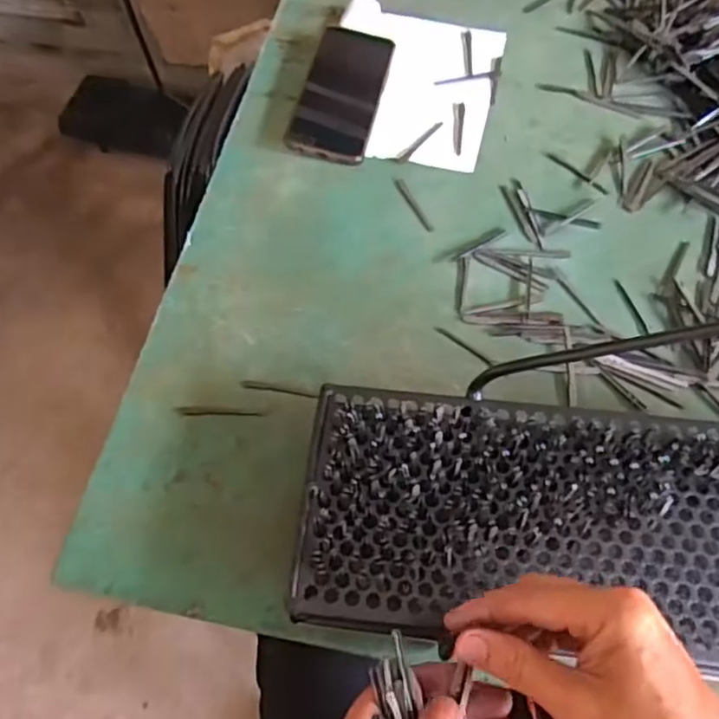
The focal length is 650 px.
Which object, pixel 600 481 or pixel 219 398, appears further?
pixel 219 398

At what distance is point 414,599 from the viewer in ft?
1.19

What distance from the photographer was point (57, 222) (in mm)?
1369

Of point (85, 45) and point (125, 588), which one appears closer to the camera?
point (125, 588)

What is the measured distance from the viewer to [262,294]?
0.55 metres

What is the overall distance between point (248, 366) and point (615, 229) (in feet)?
1.11

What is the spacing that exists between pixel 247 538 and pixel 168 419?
0.11 m

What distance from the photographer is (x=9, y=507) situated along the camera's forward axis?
106.7 centimetres

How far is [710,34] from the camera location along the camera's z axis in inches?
25.21

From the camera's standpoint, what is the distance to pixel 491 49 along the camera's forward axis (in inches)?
27.11

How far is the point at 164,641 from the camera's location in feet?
3.21

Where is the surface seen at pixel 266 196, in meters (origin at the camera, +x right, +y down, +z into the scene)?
(-0.084, -0.148, 0.593)

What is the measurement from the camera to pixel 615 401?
0.49 meters

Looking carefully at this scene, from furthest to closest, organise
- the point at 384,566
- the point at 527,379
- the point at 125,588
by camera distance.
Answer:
the point at 527,379, the point at 125,588, the point at 384,566

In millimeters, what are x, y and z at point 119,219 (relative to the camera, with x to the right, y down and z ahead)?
(-499, -291, 1361)

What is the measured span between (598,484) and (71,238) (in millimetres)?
1258

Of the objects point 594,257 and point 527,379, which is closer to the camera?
point 527,379

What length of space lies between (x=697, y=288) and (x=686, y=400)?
10.6 centimetres

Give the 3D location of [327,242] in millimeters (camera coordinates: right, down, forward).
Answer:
(-28, -101, 569)

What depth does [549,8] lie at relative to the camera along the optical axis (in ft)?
2.37

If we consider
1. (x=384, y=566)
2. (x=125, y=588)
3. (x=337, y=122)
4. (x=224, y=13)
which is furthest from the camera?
(x=224, y=13)

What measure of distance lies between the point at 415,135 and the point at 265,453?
0.34m

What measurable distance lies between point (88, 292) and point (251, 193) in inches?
32.68
